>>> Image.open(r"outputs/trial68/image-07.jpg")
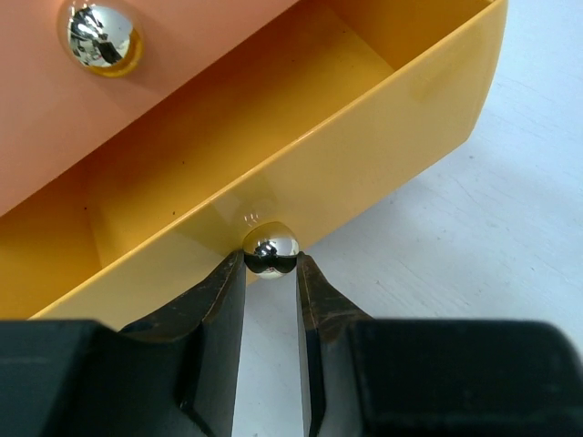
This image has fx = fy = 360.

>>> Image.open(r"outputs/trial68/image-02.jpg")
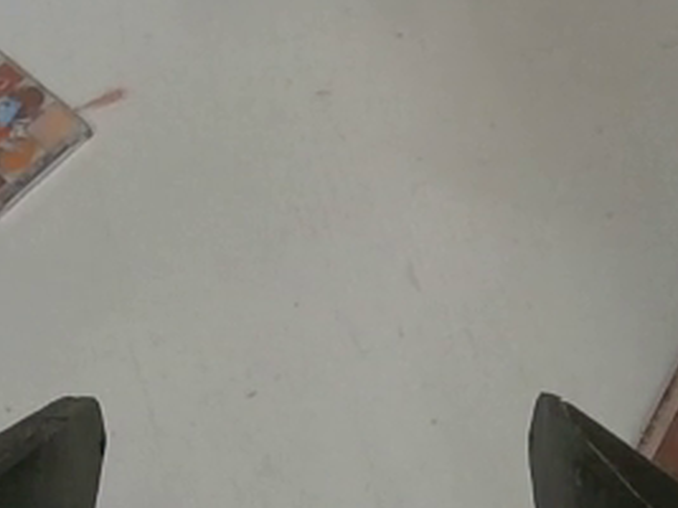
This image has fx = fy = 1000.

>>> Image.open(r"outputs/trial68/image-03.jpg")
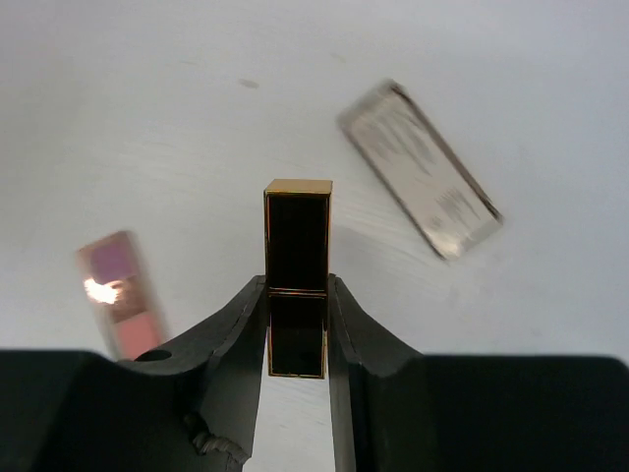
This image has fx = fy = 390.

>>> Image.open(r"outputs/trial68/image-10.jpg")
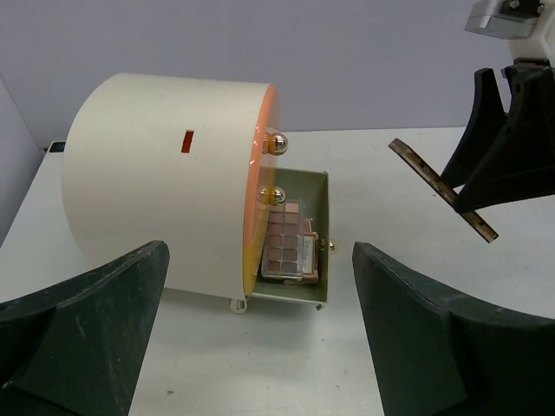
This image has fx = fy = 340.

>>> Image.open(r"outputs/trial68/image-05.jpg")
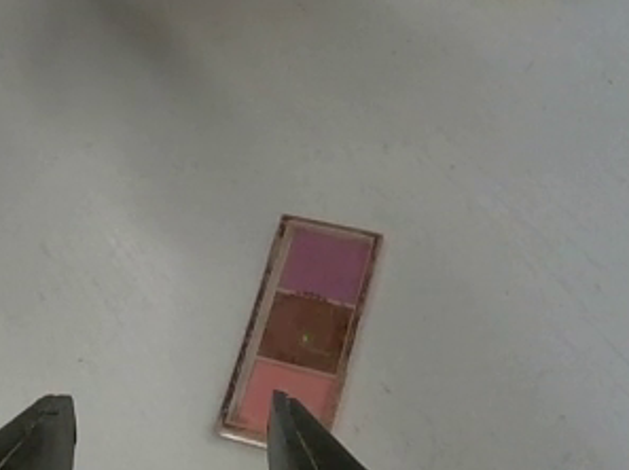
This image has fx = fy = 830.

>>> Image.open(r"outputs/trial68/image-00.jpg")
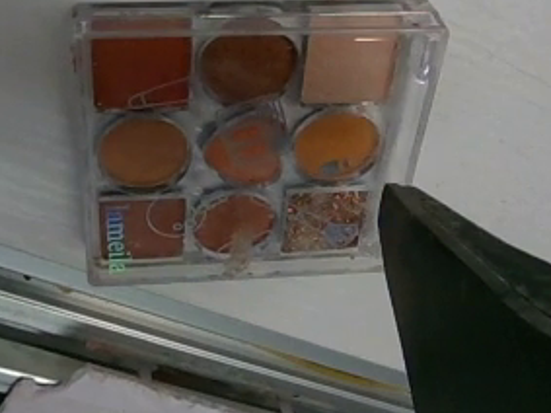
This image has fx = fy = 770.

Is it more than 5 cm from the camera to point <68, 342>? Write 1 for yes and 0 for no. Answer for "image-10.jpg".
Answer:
1
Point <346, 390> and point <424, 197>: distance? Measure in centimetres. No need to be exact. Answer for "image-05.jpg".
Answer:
10 cm
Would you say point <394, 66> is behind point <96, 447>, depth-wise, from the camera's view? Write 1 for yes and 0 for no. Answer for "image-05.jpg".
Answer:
1
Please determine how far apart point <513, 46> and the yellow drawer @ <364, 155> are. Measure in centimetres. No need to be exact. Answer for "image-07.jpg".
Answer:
24 cm
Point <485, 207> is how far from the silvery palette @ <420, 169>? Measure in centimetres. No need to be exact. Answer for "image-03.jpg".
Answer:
5 cm
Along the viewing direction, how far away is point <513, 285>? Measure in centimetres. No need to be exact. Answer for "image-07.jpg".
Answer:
23 cm
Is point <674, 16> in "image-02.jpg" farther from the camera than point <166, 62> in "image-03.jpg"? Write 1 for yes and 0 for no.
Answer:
1
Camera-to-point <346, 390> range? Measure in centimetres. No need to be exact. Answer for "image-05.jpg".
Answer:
34 cm
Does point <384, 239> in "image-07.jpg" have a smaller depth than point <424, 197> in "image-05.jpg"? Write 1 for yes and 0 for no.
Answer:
1
